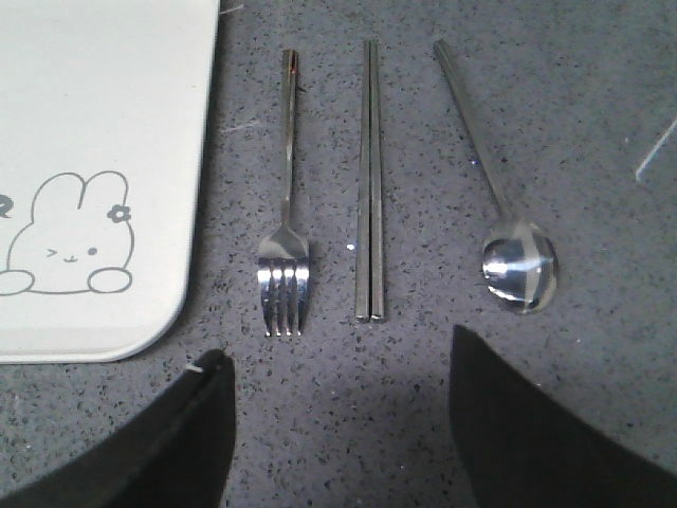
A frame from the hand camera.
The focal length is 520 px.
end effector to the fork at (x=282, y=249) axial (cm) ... 14.0
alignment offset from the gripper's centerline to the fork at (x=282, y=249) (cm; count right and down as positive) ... -3.0, 2.2
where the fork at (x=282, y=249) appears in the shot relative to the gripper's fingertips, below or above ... above
